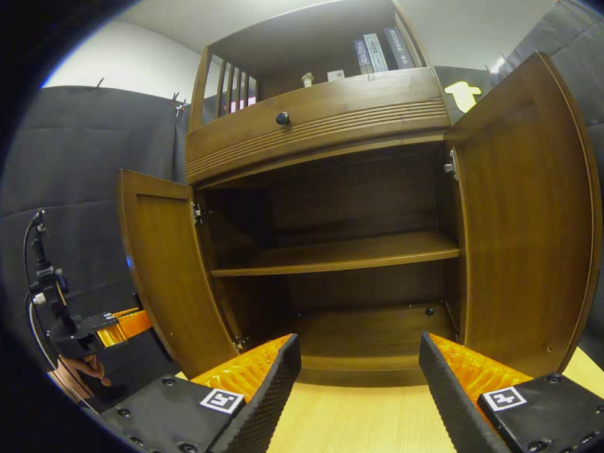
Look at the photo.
The camera sees point column 407, row 98 at a depth of 373 mm.
The camera sees point column 557, row 192 at a depth of 102 mm.
The camera sees point column 382, row 191 at a depth of 792 mm.
The camera sees point column 321, row 415 at a depth of 440 mm.
The camera sees point column 226, row 347 at a depth of 583 mm.
The camera sees point column 540, row 357 at a depth of 112 mm.
Point column 195, row 166 has a depth from the camera of 560 mm.
Between point column 195, row 166 and point column 407, row 98, the distance is 503 mm.
